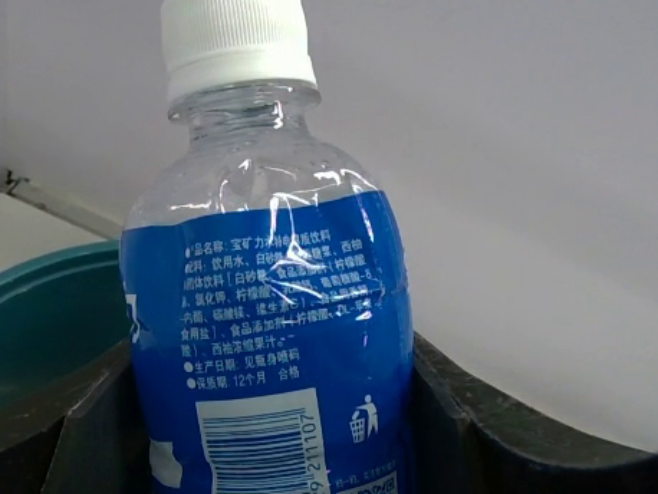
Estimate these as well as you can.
L/R of the teal bin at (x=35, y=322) w.r.t. gripper: Left.
gripper tip distance to the bottle at (x=265, y=276): 57mm.
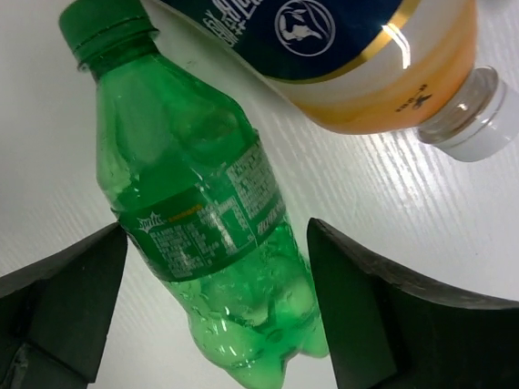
gripper tip distance to the green bottle: 42mm.
